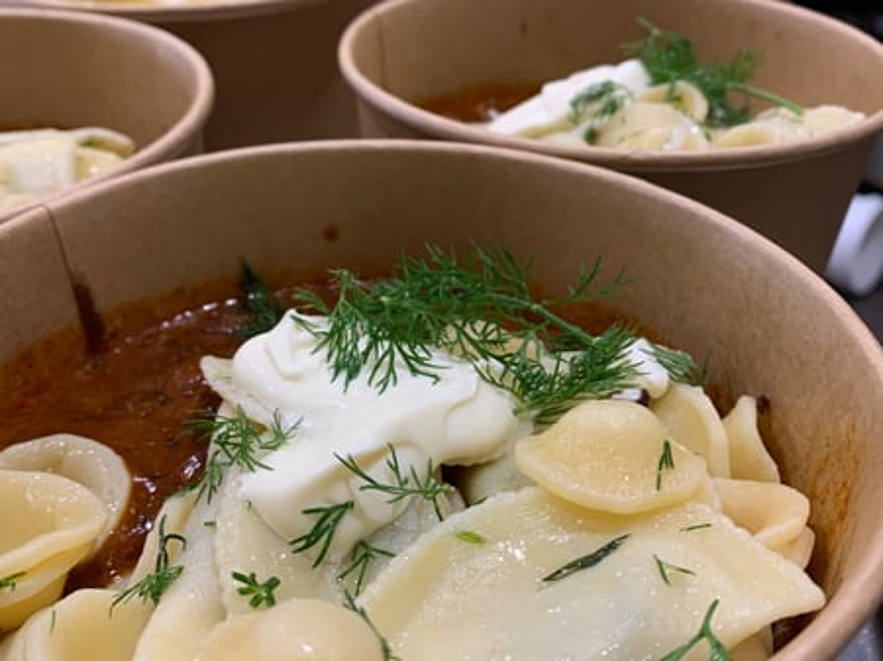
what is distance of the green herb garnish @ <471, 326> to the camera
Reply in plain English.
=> The camera's distance to the green herb garnish @ <471, 326> comes out to 25.8 centimetres.
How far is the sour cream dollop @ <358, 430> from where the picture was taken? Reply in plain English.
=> The camera is separated from the sour cream dollop @ <358, 430> by 23.4 centimetres.
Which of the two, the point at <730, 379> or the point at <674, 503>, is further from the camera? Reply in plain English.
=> Of the point at <730, 379> and the point at <674, 503>, the camera is farther from the point at <730, 379>.
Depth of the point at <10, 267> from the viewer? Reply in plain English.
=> The z-distance from the camera to the point at <10, 267> is 26.9 centimetres.
